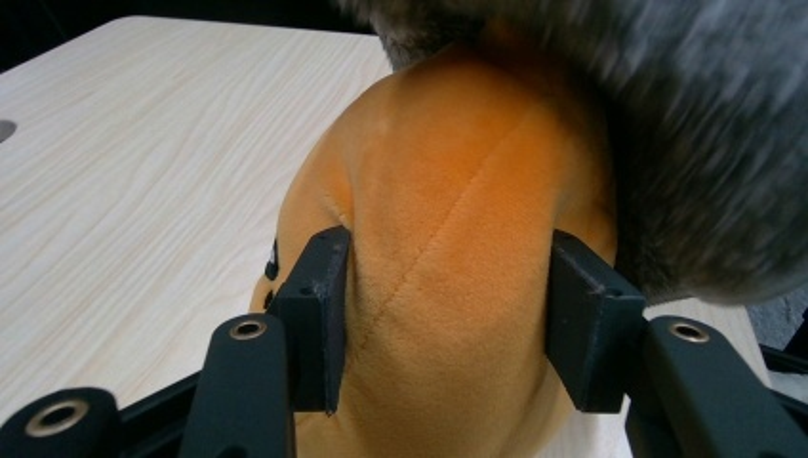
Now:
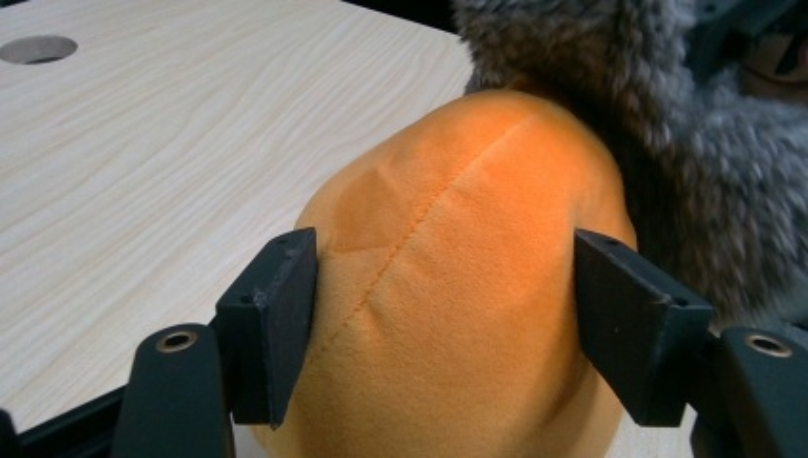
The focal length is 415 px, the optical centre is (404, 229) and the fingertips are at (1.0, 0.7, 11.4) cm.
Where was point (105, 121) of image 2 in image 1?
[49, 196]
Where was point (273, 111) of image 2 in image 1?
[217, 153]
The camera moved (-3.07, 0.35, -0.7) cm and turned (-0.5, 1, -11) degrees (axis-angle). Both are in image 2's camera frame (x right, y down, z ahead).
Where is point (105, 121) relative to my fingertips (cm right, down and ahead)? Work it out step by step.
In image 1: (49, 196)
Lens distortion: small
Without the rotation = (49, 196) rotated by (0.5, -1, 11) degrees = (49, 123)
Shift in x = 49 - 105 = -56 px
Pixels from centre = 49 - 404 = -355 px
Depth = (focal length * move right - pixels from centre * move ahead) / shift = (415 * (-3.07) - (-355) * (-0.7)) / (-56) = (-1274.05 - 248.5) / (-56) = -1522.55 / (-56) = 27.2 cm
Right of the camera: about -19.8 cm
Down from the camera: about -7.1 cm
From the fingertips = (right, down, depth) - fingertips = (-19.8, -7.1, 27.2) - (1.0, 0.7, 11.4) = (-20.8, -7.8, 15.8) cm
Between the fingers? no
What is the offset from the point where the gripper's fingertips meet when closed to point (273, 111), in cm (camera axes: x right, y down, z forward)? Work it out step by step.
In image 1: (217, 153)
Lens distortion: small
Without the rotation = (217, 153) rotated by (0.5, -1, 11) degrees = (226, 113)
Shift in x = 226 - 273 = -47 px
Pixels from centre = 226 - 404 = -178 px
Depth = (focal length * move right - pixels from centre * move ahead) / shift = (415 * (-3.07) - (-178) * (-0.7)) / (-47) = (-1274.05 - 124.6) / (-47) = -1398.65 / (-47) = 29.8 cm
Right of the camera = (x - centre x) * depth / focal length = (273 - 404) * 29.8 / 415 = -9.4 cm
Down from the camera = (y - centre y) * depth / focal length = (111 - 229) * 29.8 / 415 = -8.5 cm
From the fingertips = (right, down, depth) - fingertips = (-9.4, -8.5, 29.8) - (1.0, 0.7, 11.4) = (-10.4, -9.2, 18.4) cm
Between the fingers? no
